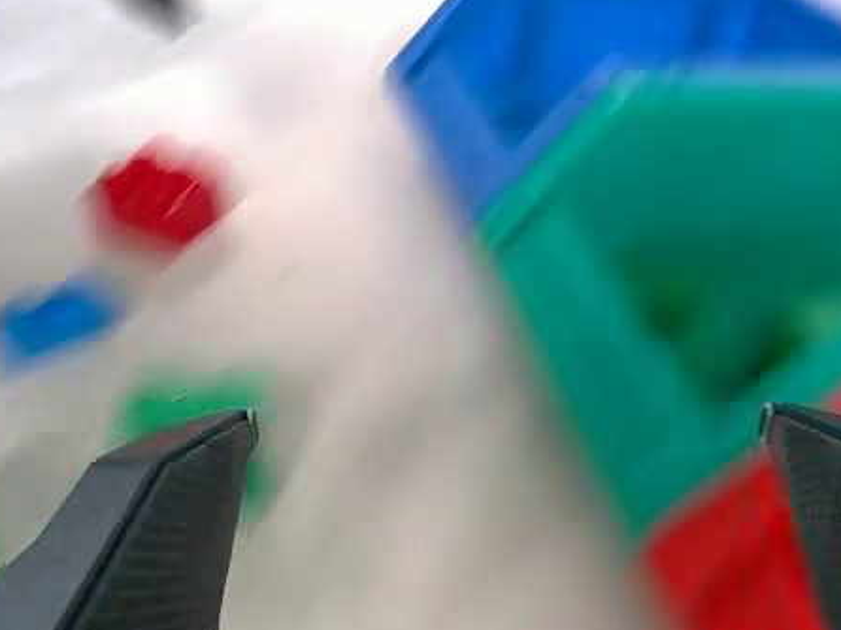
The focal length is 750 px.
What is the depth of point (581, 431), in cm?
18.2
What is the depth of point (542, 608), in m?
0.171
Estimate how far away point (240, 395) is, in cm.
17.5
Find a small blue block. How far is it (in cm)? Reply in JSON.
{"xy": [38, 325], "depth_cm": 20.8}
